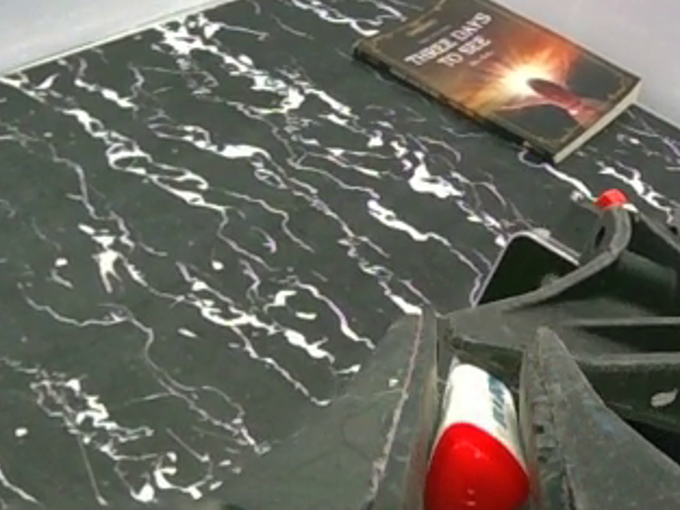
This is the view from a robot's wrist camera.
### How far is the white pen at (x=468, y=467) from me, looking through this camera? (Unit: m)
Around 0.111 m.

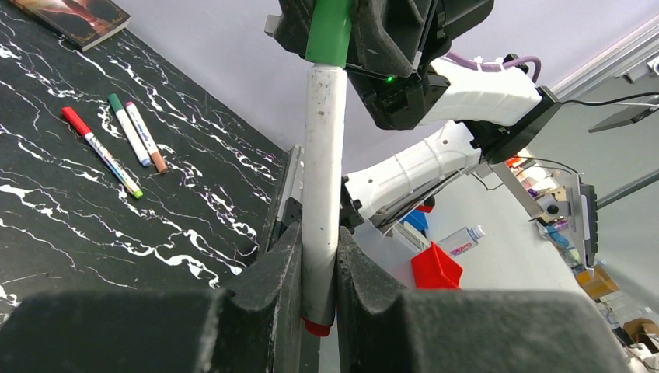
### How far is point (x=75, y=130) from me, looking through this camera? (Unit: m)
Around 0.411 m.

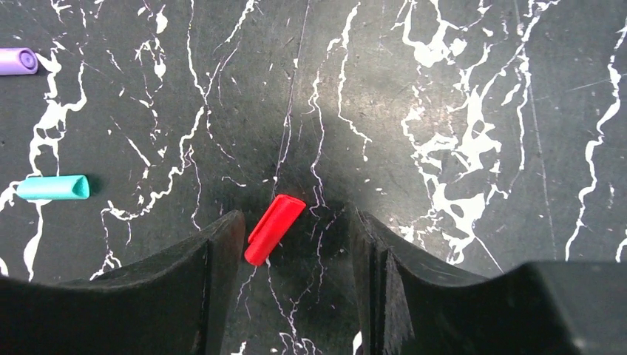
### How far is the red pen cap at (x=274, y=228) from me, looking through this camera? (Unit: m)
Around 0.164 m.

